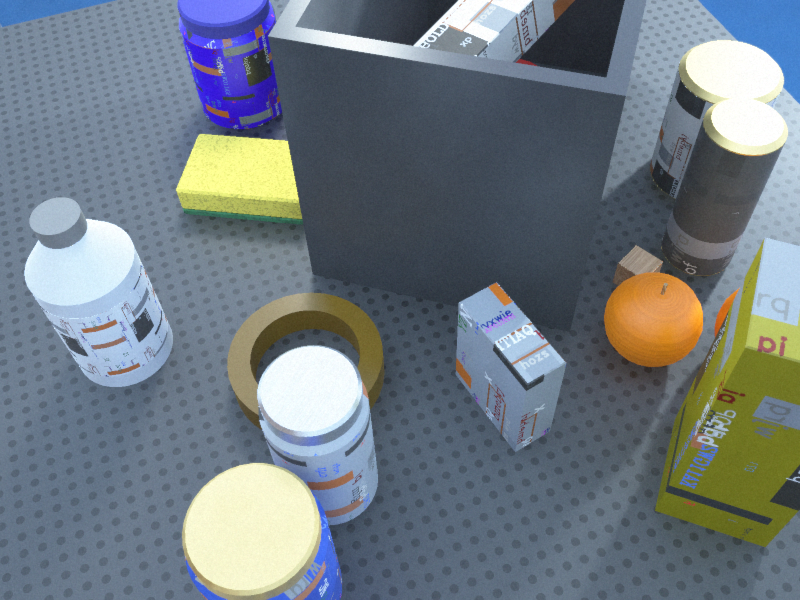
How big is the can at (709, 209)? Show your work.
Actual span ~ 13.6 cm
Endpoints: (683, 271), (756, 101)
Apparent span = sqrt((756 - 683)**2 + (271 - 101)**2) = 185 px
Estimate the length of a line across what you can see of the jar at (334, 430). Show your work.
Actual span ~ 5.8 cm
Endpoints: (270, 452), (370, 418)
Apparent span = sqrt((370 - 270)**2 + (452 - 418)**2) = 106 px
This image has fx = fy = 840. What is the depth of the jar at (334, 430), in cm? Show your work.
Depth = focal length * actual span / apparent span = 840 * 5.8 / 106 = 46.0 cm
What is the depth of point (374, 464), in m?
0.517
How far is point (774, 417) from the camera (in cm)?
41.2
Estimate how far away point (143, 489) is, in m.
0.554
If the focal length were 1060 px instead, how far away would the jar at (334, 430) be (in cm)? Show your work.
Depth = focal length * actual span / apparent span = 1060 * 5.8 / 106 = 58.0 cm
